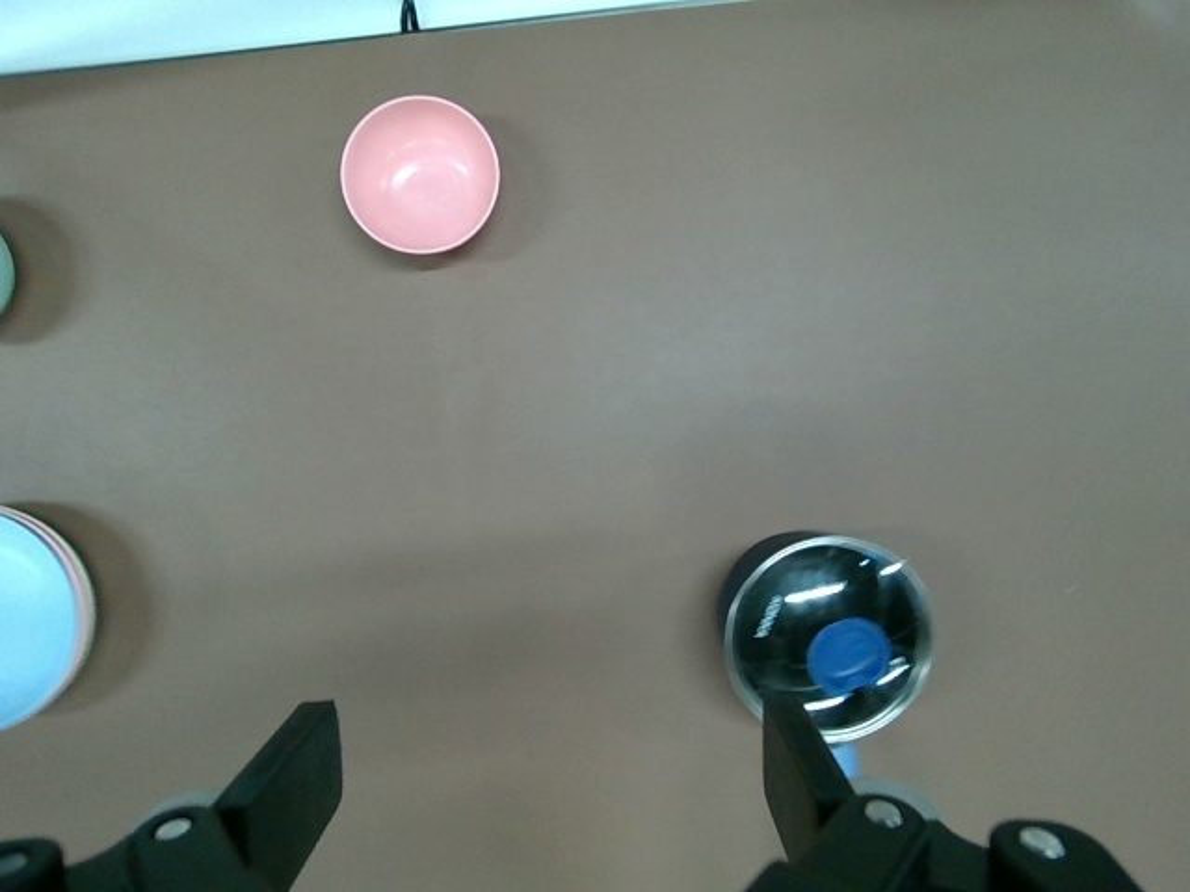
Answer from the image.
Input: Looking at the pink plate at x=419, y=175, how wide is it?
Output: 14 centimetres
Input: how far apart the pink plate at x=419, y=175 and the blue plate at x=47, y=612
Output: 52 centimetres
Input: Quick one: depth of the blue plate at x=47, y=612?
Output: 65 centimetres
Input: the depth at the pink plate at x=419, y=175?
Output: 65 centimetres
